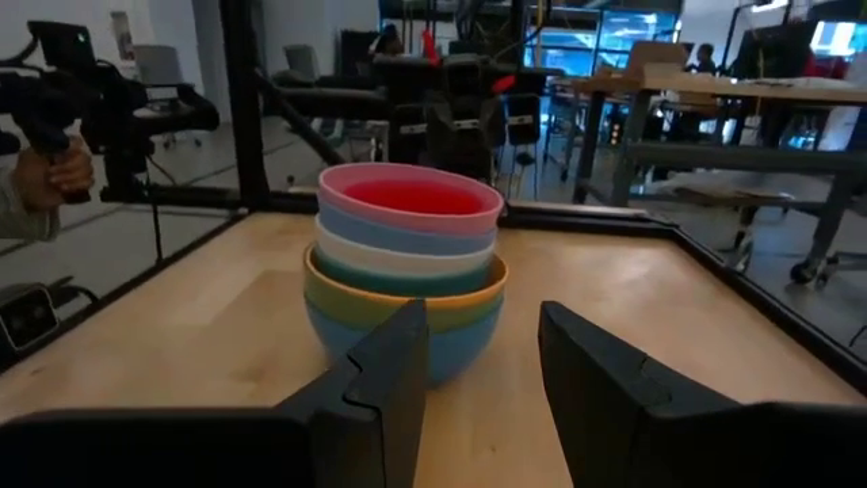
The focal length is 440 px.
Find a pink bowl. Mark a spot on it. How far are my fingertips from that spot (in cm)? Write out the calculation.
Where the fingertips would meet: pixel (481, 322), depth ≈ 10.9 cm
Pink bowl: pixel (344, 178), depth ≈ 39.1 cm
Forward = object depth - fingertip depth = 39.1 - 10.9 = 28.2 cm
Right of the fingertips ≈ -9.4 cm
Down from the fingertips ≈ -7.9 cm
Straight-line distance = √(forward² + right² + down²) = √(28.2² + (-9.4)² + (-7.9)²) = 30.8 cm
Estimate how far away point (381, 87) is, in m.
1.072
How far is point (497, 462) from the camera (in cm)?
29.5
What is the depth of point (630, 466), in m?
0.062
